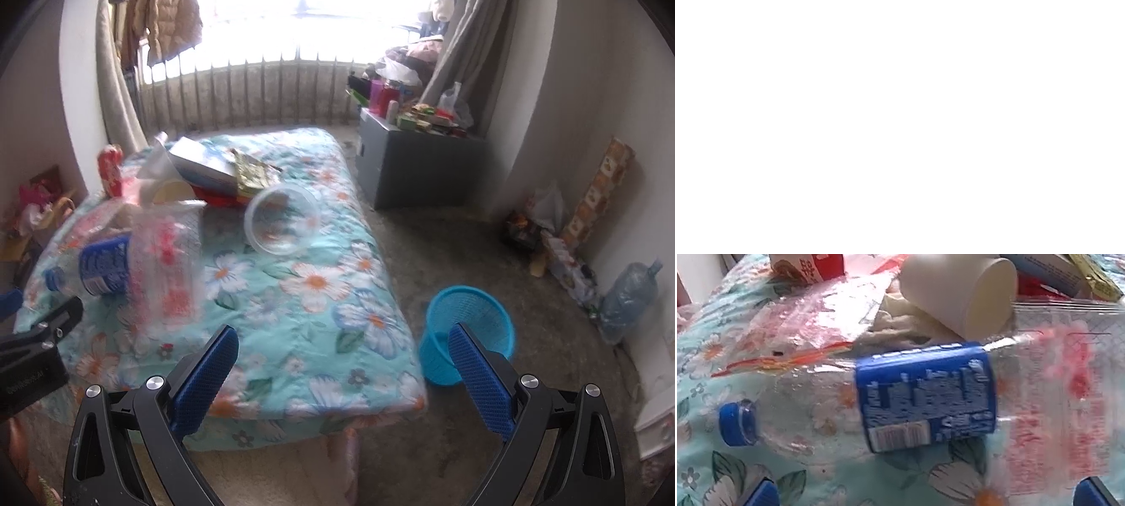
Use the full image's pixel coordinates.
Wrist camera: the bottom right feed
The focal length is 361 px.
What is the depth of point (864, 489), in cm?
22.5
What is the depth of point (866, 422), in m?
0.201
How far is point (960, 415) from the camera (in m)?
0.206
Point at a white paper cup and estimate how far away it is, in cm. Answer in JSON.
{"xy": [970, 292], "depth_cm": 25.9}
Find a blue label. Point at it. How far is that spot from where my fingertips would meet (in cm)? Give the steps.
Where the fingertips would meet: pixel (921, 476), depth ~ 13.1 cm
Blue label: pixel (922, 400), depth ~ 20.2 cm
Ahead = object depth - fingertip depth = 20.2 - 13.1 = 7.1 cm
Right of the fingertips ~ 0.0 cm
Down from the fingertips ~ -2.5 cm
Distance = sqrt(ahead**2 + right**2 + down**2) = sqrt(7.1**2 + 0.0**2 + (-2.5)**2) = 7.5 cm
